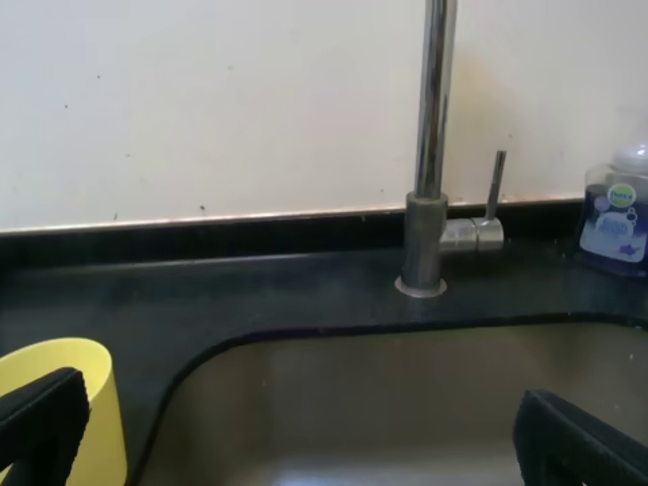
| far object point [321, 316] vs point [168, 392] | point [321, 316] |
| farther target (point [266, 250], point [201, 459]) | point [266, 250] |
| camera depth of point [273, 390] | 390 mm |
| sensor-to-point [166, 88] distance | 443 mm |
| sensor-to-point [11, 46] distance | 414 mm |
